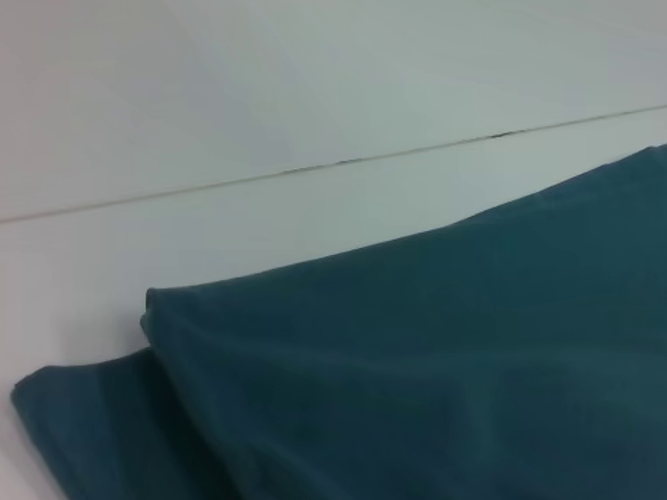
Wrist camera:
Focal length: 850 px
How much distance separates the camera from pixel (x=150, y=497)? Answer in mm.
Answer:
246 mm
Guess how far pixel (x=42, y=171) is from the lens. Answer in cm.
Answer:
35.2 cm
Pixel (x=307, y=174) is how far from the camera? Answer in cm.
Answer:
40.0 cm
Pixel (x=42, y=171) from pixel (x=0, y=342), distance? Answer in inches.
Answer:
3.8 in
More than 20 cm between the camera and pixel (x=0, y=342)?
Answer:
yep
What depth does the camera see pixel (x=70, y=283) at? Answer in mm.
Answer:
308 mm
